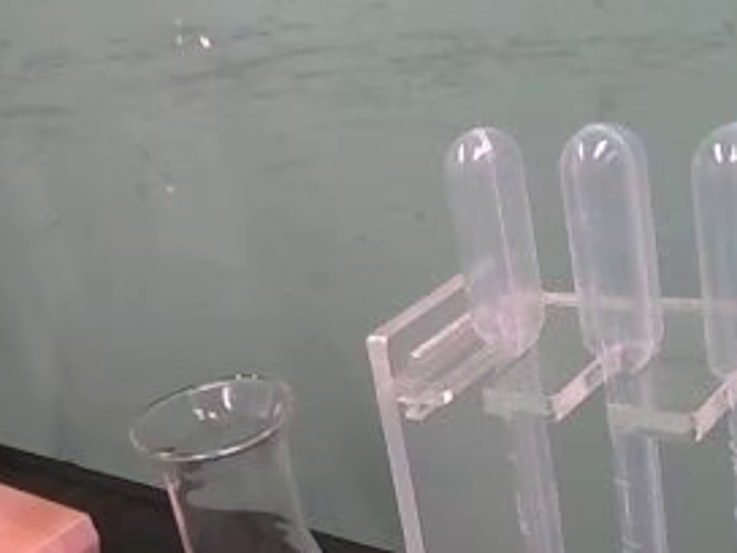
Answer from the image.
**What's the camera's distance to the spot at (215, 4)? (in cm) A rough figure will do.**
78

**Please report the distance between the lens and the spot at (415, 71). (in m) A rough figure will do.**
0.70

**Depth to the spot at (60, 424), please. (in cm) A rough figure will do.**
117

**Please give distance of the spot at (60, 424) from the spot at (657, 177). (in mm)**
762

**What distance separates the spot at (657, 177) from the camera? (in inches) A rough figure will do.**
25

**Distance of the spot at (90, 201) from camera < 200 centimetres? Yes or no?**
Yes

